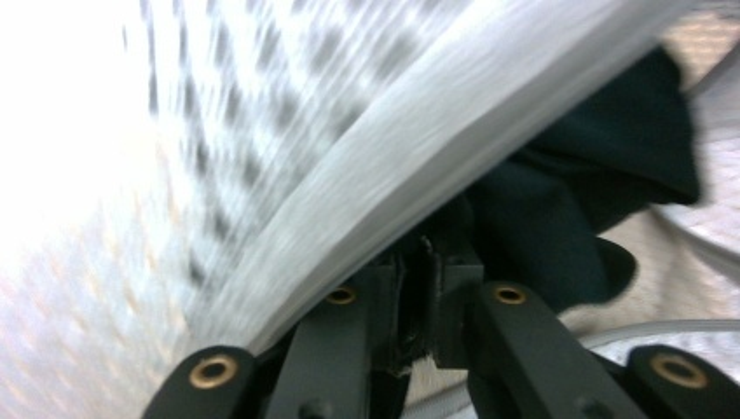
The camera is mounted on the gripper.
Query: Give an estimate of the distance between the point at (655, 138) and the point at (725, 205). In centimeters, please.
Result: 11cm.
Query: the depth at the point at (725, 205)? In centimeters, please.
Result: 17cm.
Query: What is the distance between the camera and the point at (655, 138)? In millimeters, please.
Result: 97mm.
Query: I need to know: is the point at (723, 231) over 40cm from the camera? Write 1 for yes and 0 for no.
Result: 0
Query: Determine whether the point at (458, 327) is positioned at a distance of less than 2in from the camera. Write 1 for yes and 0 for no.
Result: 0
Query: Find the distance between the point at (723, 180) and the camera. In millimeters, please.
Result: 175mm.
